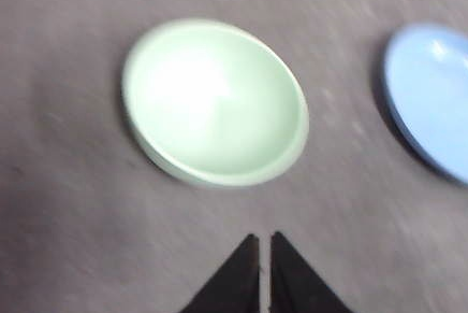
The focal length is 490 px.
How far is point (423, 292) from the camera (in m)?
0.41
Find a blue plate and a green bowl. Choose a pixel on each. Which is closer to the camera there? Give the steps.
Blue plate: at (462, 111), depth ~ 54.2 cm
Green bowl: at (216, 105), depth ~ 40.4 cm
Comparison: 40.4 < 54.2
Closer: green bowl
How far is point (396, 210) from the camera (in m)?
0.44
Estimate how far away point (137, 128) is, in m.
0.32
